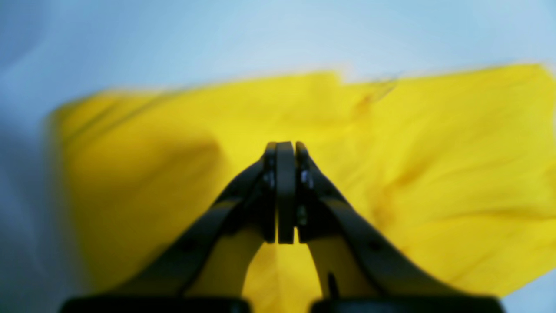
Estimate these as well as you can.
(1) distance the T-shirt at (435, 174) and the spot at (225, 92)
Measure in inches.
Solution: 7.9
(2) The spot at (538, 202) to the spot at (320, 111), how far, in inches?
Solution: 9.2
(3) The T-shirt at (435, 174) — depth, in inches?
Solution: 8.5
(4) How much larger is the depth of the spot at (538, 202) than that of the spot at (103, 85), in inches?
Solution: 1.9
(5) The spot at (193, 45) — depth, in inches?
Solution: 7.5
(6) Checking: how far is the spot at (320, 111) from my camera right now, in inches?
Solution: 8.0
(7) how about the spot at (225, 92), is it farther than 4 inches from the camera
Solution: yes
